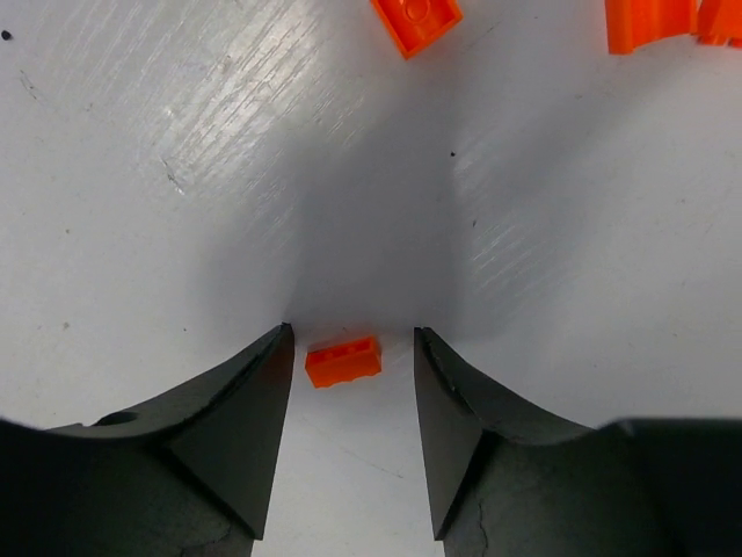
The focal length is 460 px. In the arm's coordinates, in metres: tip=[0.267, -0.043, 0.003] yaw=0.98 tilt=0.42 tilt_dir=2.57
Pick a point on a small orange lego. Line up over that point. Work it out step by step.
Small orange lego: at (351, 360)
Where the gripper would land: (351, 331)
Error right in the picture ≈ 0.001 m
Error up in the picture ≈ -0.008 m
Picture right, in the arm's axes = (cos(yaw), sin(yaw)) = (cos(0.98), sin(0.98)) = (0.557, 0.830)
Picture up, in the arm's axes = (-sin(yaw), cos(yaw)) = (-0.830, 0.557)
Move = error right × picture right + error up × picture up = 0.001 × (0.557, 0.830) + (-0.008) × (-0.830, 0.557) = (0.007, -0.004) m
New position = tip + move = (0.267, -0.043) + (0.007, -0.004) = (0.274, -0.047) m
Length of the move = √(0.007² + (-0.004)²) = 0.008 m
Already lined up (within 0.02 m)? 0.008 < 0.02, so yes
